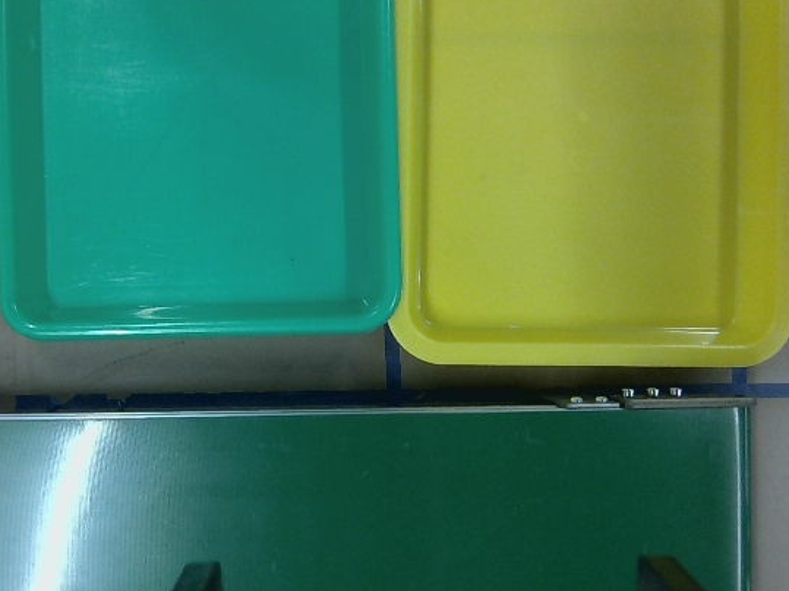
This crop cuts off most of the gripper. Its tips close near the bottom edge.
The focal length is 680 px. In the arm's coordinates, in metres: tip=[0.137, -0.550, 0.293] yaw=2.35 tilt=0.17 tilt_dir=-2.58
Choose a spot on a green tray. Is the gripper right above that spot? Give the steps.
Green tray: pixel (198, 128)
Spot straight below the gripper: (383, 453)
Error right in the image: about -0.113 m
Error up in the image: about 0.206 m
Image right, in the arm's axes = (cos(yaw), sin(yaw)) = (cos(2.35), sin(2.35)) = (-0.703, 0.711)
Image up, in the arm's axes = (-sin(yaw), cos(yaw)) = (-0.711, -0.703)
Move = error right * image right + error up * image up = -0.113 * (-0.703, 0.711) + 0.206 * (-0.711, -0.703) = (-0.067, -0.225) m
New position = tip + move = (0.137, -0.550) + (-0.067, -0.225) = (0.070, -0.775) m
Distance to move = sqrt((-0.067)^2 + (-0.225)^2) = 0.235 m
Lined up (within 0.02 m)? 0.235 >= 0.02, so no
